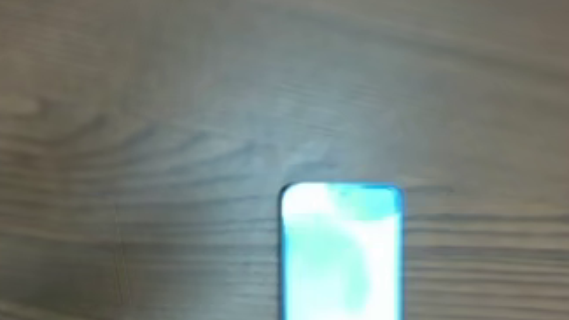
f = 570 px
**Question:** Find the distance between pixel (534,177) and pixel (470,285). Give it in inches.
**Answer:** About 3.4 inches

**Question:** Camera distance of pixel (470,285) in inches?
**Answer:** About 15.1 inches

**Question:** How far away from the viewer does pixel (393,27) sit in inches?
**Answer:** About 15.0 inches

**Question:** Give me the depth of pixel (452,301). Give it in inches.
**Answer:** About 15.0 inches

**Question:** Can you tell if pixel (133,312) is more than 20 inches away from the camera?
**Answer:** Nope

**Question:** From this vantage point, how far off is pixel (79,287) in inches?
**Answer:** About 12.9 inches

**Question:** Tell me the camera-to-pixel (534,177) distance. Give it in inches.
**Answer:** About 15.6 inches

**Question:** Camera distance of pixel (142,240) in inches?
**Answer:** About 13.3 inches

